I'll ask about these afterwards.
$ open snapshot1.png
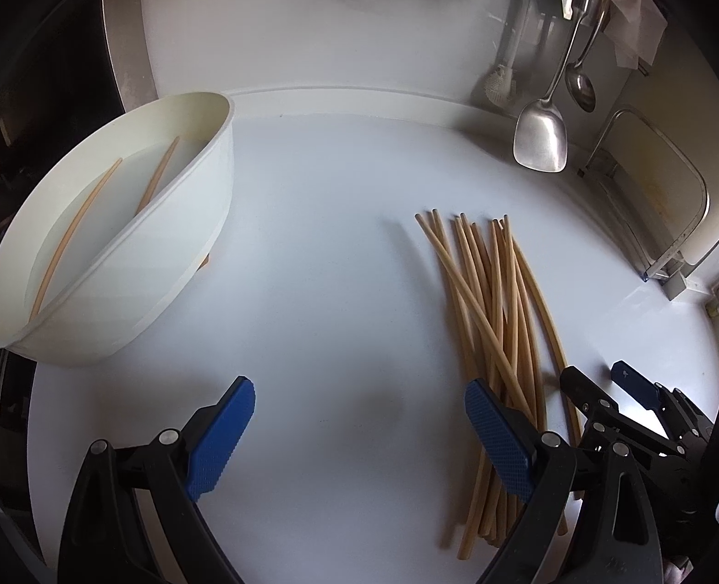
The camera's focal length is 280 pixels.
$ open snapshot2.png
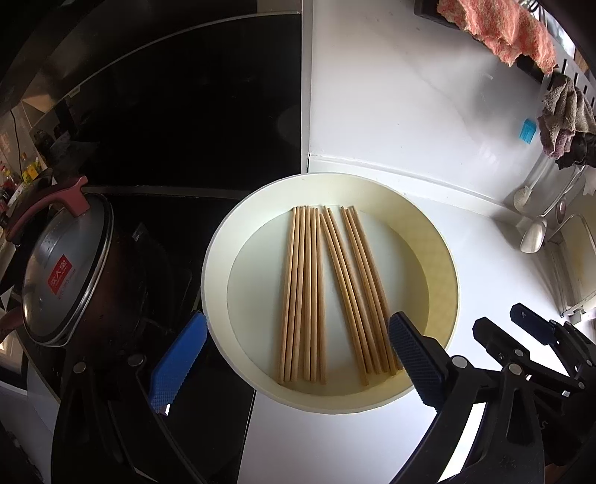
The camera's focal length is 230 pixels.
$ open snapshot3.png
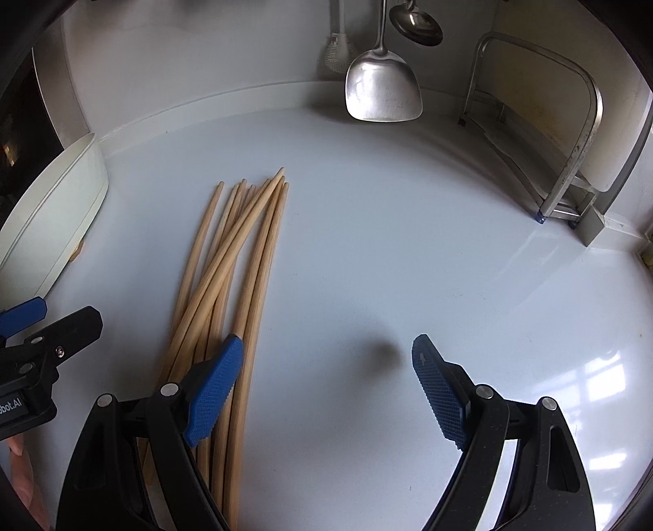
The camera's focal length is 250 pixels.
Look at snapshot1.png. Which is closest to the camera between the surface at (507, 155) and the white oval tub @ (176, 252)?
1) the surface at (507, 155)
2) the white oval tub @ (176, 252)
2
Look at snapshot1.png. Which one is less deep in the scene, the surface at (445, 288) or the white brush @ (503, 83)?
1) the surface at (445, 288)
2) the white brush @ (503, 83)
1
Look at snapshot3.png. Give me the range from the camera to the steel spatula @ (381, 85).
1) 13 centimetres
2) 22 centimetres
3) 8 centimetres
2
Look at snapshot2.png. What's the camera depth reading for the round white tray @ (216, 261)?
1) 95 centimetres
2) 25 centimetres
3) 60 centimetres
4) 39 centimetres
2
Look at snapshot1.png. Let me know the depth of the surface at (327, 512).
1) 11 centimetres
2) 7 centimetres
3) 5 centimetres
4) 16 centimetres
1
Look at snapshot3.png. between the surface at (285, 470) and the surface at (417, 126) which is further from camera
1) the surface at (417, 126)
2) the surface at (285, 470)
1
